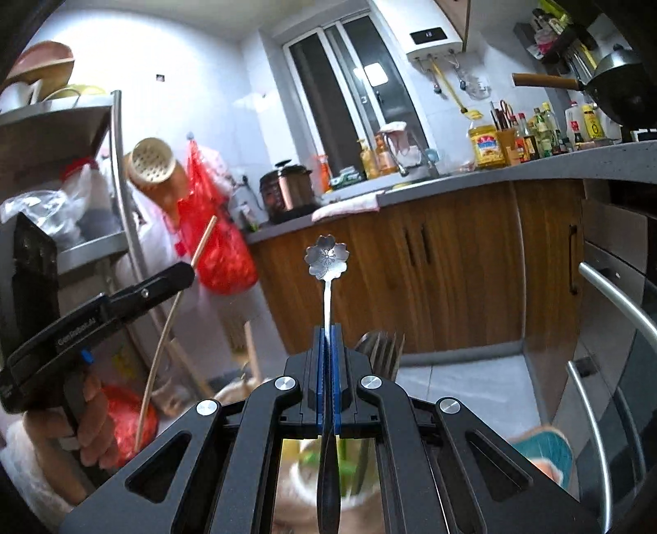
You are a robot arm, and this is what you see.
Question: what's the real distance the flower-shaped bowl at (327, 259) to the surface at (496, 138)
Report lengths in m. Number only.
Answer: 1.252

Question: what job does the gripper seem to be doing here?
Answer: It seems to be picking up or putting away a utensil in a kitchen.

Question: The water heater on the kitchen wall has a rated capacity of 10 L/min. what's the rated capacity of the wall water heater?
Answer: 10 L/min

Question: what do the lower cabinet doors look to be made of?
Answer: Wood or wood-look panels

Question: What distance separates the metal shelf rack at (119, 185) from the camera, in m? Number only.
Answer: 0.392

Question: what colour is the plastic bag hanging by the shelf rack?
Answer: The hanging bag is red.

